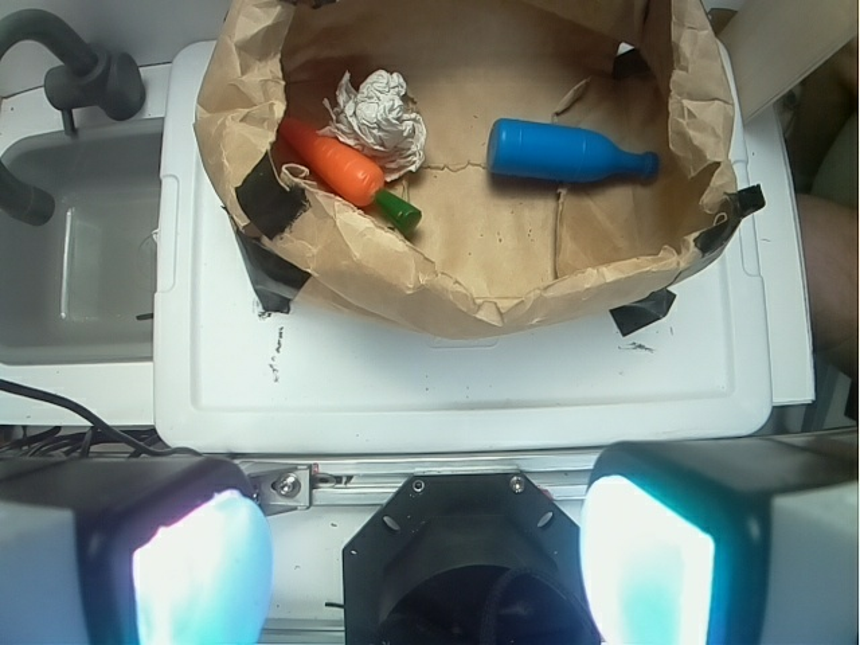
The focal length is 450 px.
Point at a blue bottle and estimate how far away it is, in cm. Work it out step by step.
Pixel: (565, 151)
Endpoints: (570, 183), (576, 128)
Size in pixels = √((576 - 570)² + (183 - 128)²) = 55 px
Actual size ≈ 3.3 cm
Distance = focal length · actual size / size in pixels = 450 · 3.3 / 55 = 27.0 cm
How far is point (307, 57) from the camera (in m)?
0.283
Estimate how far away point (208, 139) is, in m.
0.199
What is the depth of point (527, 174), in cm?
27.6
